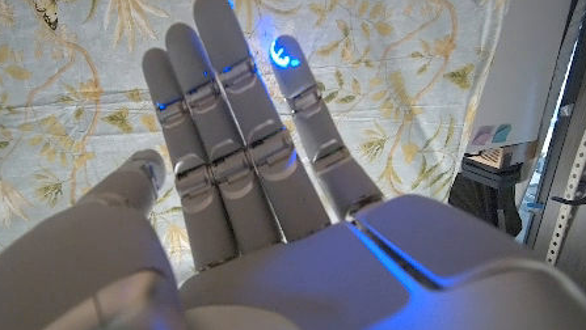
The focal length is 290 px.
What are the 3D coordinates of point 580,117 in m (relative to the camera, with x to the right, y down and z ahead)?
(1.177, -0.179, 1.502)

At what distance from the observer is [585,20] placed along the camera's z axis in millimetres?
1451

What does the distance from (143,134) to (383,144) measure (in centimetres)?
50.1

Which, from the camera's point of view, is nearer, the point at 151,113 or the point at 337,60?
the point at 151,113

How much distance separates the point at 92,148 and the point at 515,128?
1.767m

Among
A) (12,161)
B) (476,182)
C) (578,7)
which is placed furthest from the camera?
(476,182)

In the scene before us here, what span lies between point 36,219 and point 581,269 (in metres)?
2.127

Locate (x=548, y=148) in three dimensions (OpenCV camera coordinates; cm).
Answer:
(115.4, -6.3, 162.0)

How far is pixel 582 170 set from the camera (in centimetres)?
151.6

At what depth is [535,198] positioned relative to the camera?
67.08 inches

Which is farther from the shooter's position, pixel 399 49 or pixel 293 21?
pixel 399 49

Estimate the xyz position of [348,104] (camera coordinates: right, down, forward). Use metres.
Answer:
(0.104, -0.112, 0.630)

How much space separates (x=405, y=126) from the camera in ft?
2.232

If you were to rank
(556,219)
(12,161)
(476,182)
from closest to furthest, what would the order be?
(12,161)
(556,219)
(476,182)

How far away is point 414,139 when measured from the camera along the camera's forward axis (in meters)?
0.694

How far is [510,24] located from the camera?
1.394 metres

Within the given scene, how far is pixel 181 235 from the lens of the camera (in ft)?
2.013

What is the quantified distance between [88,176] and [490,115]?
5.402 ft

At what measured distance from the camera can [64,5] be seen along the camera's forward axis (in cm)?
43.9

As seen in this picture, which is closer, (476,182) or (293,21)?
(293,21)

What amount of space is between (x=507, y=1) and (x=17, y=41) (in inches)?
34.70

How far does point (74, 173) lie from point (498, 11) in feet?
2.831

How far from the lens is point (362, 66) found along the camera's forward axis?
0.617 metres
